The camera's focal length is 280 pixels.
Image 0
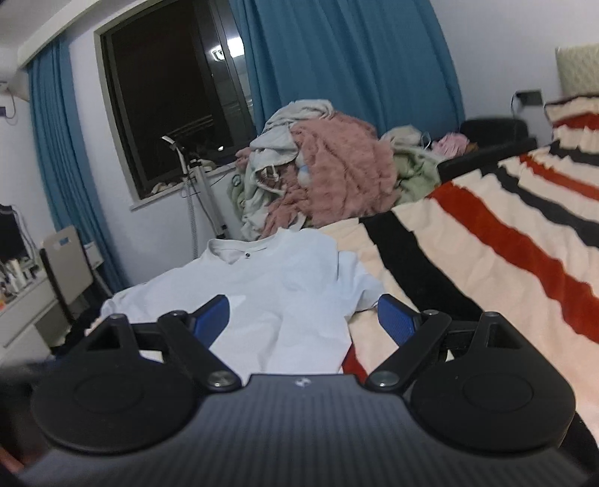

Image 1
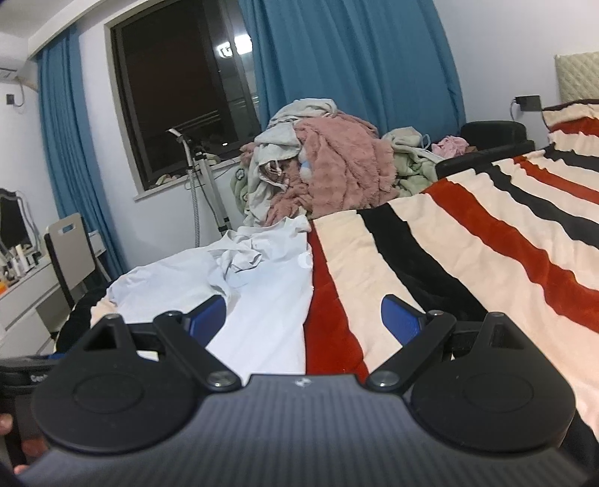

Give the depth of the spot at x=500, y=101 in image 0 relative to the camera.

1.23 m

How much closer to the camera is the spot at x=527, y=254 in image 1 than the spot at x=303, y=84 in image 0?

1.15 m

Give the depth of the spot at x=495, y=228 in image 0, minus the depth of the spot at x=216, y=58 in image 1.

-1.14 m

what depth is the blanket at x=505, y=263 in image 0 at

0.38 m

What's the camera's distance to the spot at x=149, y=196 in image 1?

1.73 m

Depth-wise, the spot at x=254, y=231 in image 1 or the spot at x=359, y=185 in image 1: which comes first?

the spot at x=254, y=231 in image 1

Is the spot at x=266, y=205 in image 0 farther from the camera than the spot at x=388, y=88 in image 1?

no

